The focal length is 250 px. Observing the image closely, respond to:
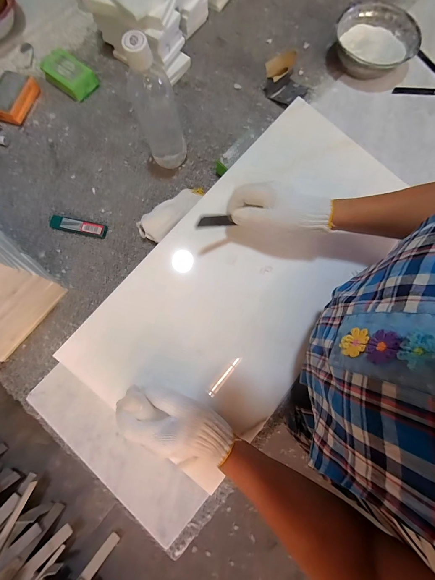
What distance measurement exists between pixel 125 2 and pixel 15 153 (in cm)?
34.4

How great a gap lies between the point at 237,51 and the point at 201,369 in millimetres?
684

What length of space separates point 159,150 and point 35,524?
1.308 m

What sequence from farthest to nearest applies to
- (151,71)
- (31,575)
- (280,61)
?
1. (31,575)
2. (280,61)
3. (151,71)

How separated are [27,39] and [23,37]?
0.013 metres

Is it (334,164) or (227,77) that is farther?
(227,77)

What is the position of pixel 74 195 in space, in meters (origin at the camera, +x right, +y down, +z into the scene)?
(-0.274, -0.181, 0.488)

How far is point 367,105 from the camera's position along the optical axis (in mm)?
526

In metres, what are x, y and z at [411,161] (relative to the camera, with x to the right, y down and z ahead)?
(0.378, -0.250, 0.496)

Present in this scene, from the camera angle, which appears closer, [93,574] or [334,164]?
[334,164]

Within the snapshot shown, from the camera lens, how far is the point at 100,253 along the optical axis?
0.459m

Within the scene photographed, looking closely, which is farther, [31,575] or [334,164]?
[31,575]

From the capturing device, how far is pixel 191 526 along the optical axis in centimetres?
36.8

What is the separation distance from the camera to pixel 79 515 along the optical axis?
1066mm

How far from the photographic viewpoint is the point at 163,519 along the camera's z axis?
1.191 feet

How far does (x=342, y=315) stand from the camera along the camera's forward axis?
254 millimetres

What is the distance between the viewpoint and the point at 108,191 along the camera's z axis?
488 millimetres

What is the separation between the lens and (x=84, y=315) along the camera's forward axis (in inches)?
17.18

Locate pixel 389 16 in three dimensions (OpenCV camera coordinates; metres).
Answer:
(0.358, -0.568, 0.529)

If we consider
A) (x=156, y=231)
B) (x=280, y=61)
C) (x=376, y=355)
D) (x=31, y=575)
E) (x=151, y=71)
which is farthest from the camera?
(x=31, y=575)

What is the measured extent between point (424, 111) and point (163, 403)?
74.1 centimetres

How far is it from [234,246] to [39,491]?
138.6 centimetres

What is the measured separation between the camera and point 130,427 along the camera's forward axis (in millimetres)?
295
